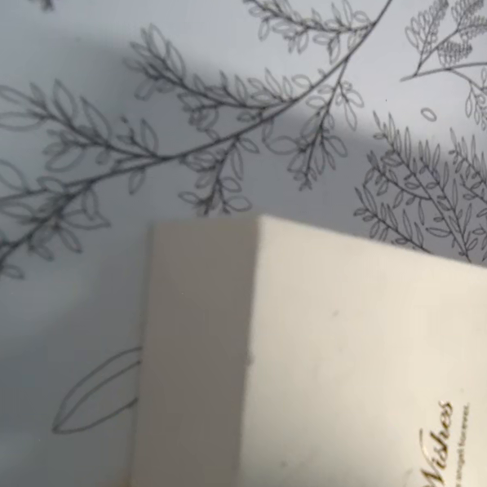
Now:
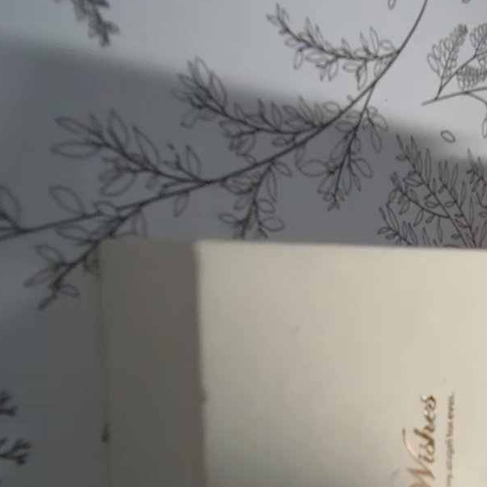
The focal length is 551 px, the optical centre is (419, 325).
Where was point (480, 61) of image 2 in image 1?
[463, 36]
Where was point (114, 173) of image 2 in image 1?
[61, 147]
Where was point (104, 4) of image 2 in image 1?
out of view
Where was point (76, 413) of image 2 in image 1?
[23, 403]
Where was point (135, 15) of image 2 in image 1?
out of view
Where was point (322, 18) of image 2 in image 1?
out of view
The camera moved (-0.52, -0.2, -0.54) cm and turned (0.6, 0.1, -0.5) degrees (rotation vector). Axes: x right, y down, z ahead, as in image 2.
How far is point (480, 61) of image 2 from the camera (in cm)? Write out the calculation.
In image 1: (463, 36)
Lens distortion: small, but non-square pixels can throw off triangulation
Depth ≈ 15.8 cm
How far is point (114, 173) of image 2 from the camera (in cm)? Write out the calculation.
In image 1: (61, 147)
Lens distortion: small, but non-square pixels can throw off triangulation
Depth ≈ 9.1 cm
